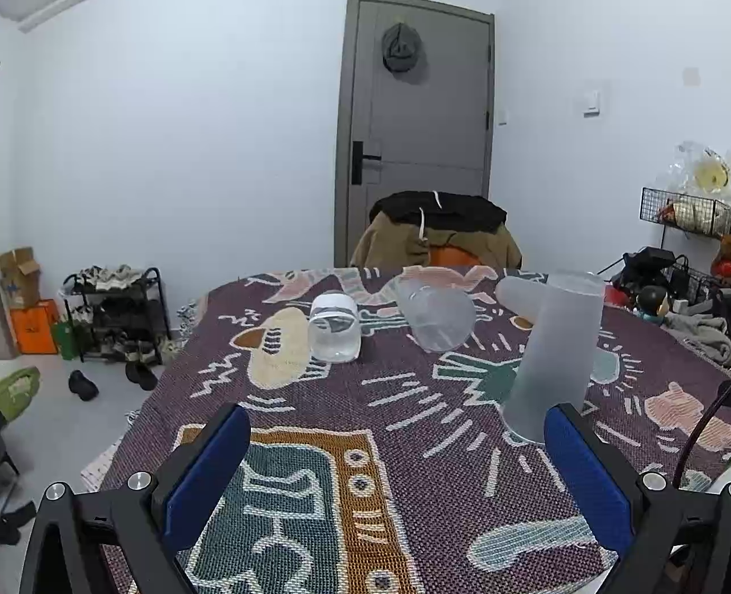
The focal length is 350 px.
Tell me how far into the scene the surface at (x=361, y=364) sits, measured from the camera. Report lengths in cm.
It's about 41.9 cm away.

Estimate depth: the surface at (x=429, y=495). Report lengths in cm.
I'd estimate 23.1 cm.

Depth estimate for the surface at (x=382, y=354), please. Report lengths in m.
0.444 m or so.

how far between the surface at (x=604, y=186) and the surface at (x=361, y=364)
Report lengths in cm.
I'd say 117.8 cm.

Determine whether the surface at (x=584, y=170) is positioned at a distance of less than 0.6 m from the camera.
no

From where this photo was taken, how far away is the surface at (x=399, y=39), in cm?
Its depth is about 148.1 cm.

